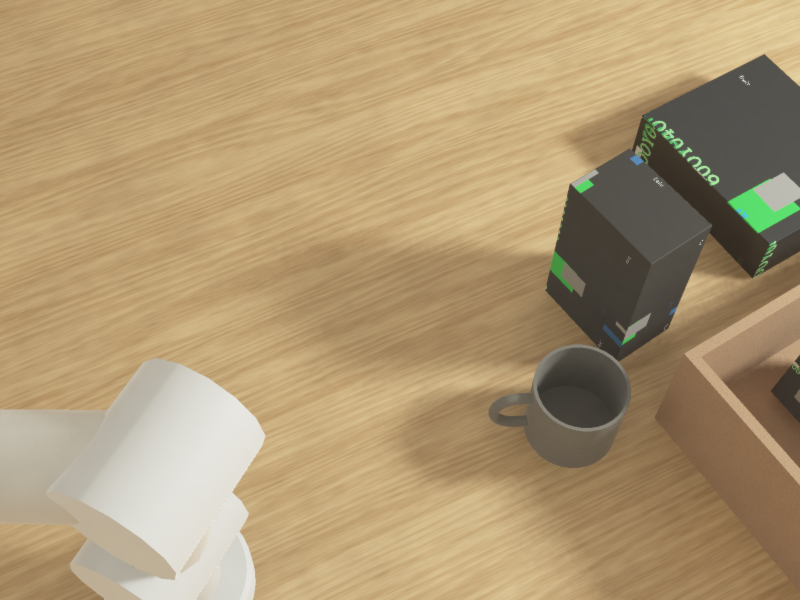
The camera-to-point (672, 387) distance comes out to 97 cm.
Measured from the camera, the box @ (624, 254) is 93 cm away.
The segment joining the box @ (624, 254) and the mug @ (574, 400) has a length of 16 cm.
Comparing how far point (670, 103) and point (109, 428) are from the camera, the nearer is point (109, 428).
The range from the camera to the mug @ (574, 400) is 103 cm.
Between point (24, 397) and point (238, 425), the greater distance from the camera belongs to point (24, 397).
